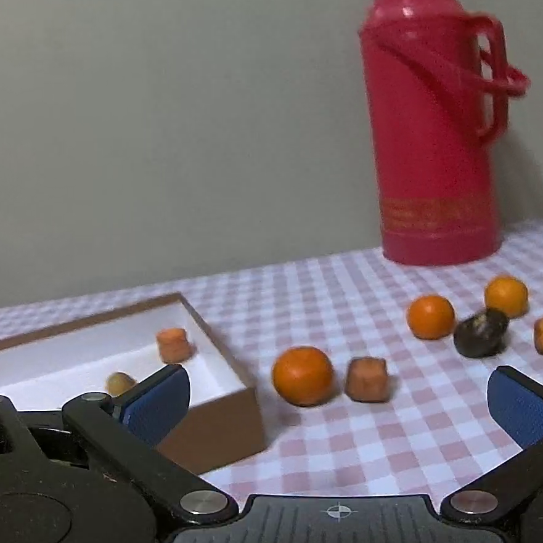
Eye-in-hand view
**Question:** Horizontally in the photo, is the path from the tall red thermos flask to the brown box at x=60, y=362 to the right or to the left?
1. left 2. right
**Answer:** 1

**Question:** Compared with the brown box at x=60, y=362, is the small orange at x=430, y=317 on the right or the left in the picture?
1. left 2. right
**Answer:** 2

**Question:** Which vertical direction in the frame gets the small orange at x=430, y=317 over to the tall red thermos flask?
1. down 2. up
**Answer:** 2

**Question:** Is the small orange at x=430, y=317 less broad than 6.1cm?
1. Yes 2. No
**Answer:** 1

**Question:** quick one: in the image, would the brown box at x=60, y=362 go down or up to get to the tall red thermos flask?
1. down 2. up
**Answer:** 2

